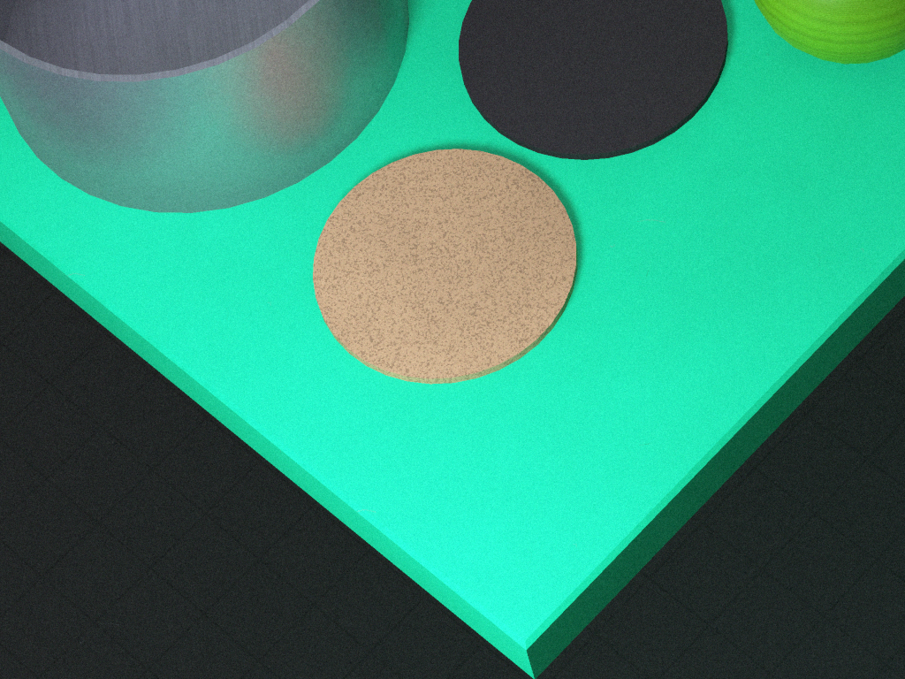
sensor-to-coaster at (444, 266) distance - 1.27 metres
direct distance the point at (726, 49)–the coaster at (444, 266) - 0.14 metres
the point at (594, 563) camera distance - 1.21 metres
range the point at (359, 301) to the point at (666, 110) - 0.14 metres
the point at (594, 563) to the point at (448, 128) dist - 0.20 metres
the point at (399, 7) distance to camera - 1.31 metres
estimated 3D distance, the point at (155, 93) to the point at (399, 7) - 0.12 metres
